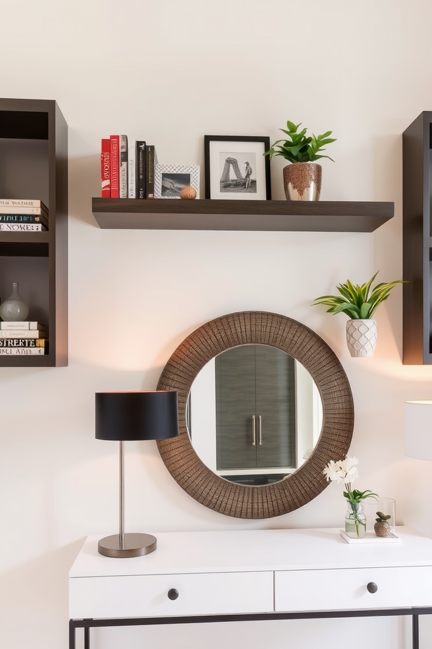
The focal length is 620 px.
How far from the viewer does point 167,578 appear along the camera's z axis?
206 centimetres

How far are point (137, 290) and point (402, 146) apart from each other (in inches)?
49.8

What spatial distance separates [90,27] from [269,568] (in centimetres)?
219

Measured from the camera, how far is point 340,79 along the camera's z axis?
2628 mm

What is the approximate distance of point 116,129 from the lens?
2.55 metres

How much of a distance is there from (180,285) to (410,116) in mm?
1209

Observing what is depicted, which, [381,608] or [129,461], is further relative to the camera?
[129,461]

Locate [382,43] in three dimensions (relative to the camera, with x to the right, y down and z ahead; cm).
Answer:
(70, -118, 265)

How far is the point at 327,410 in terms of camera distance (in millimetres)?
2531

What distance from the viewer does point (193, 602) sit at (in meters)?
2.07

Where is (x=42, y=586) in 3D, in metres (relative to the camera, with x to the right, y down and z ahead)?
(-0.69, 1.04, 2.46)

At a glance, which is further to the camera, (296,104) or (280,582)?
(296,104)

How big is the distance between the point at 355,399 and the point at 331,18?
5.23ft

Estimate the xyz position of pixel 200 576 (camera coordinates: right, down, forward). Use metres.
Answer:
(-0.05, 0.85, 2.08)

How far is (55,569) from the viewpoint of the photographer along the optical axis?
2466 mm

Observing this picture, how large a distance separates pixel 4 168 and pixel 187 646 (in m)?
2.04

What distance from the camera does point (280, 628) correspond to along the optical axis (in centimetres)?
248

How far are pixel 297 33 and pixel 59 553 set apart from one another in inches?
91.8

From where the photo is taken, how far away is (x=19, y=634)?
2439 mm

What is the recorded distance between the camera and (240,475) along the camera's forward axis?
2.50 m
